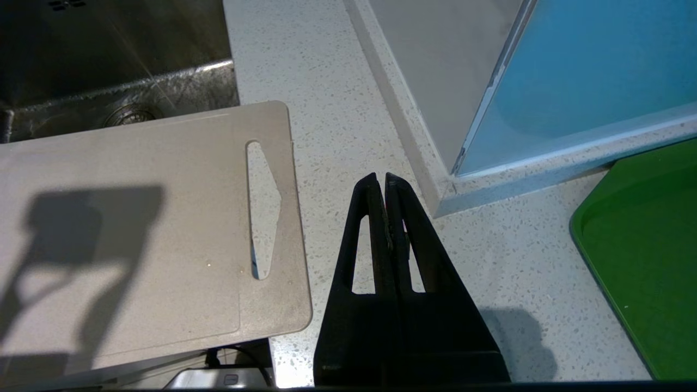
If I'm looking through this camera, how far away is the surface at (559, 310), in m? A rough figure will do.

Estimated at 0.31 metres.

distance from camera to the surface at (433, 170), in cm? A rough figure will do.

The depth is 33 centimetres.

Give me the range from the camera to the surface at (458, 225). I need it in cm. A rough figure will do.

That's 36 centimetres.

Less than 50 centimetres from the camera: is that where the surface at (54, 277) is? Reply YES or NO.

YES

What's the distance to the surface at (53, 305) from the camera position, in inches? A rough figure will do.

Looks like 13 inches.

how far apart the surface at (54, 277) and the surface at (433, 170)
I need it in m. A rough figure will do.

Just about 0.38 metres.

